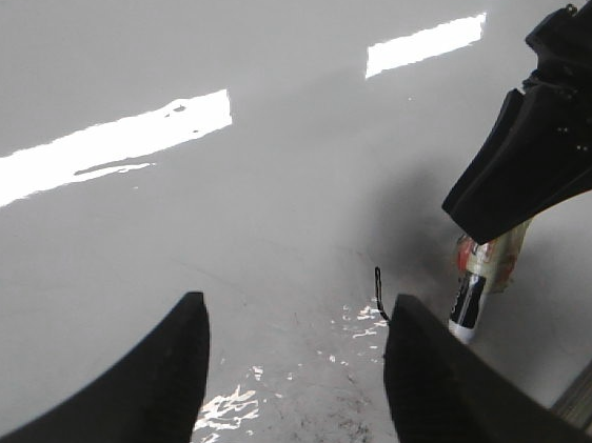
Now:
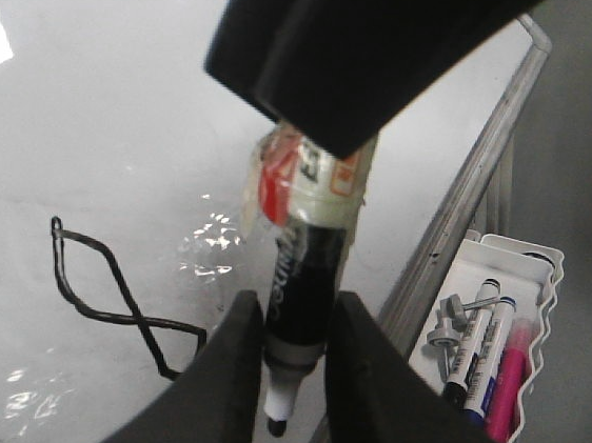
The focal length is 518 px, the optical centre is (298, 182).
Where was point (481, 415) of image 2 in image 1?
out of view
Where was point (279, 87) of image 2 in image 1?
moved
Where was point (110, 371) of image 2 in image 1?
hidden
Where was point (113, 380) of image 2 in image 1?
hidden
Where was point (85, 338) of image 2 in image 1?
hidden
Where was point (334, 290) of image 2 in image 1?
on the gripper
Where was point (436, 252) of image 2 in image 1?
out of view
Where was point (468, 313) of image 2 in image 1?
out of view
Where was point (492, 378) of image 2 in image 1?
out of view
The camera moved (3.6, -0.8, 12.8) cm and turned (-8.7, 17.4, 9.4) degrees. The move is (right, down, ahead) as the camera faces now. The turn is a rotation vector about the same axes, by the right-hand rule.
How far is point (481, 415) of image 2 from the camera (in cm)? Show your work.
Match in image 1: out of view, so can't triangulate
Depth by eye ≈ 35.3 cm
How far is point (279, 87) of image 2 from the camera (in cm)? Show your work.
Match in image 1: it moved, so can't triangulate
Depth by eye ≈ 8.8 cm
